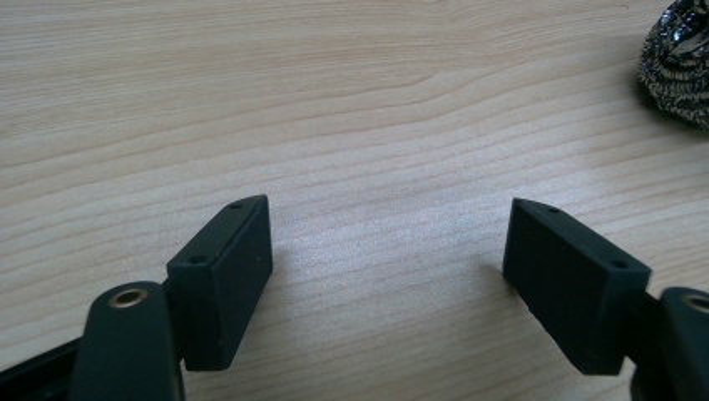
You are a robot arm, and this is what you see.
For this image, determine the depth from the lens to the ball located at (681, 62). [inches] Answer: I'd estimate 4.9in.
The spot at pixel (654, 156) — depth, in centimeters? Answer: It's 13.1cm away.
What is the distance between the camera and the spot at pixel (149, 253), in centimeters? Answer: Depth: 11.0cm.
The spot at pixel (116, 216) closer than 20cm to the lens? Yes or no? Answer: yes
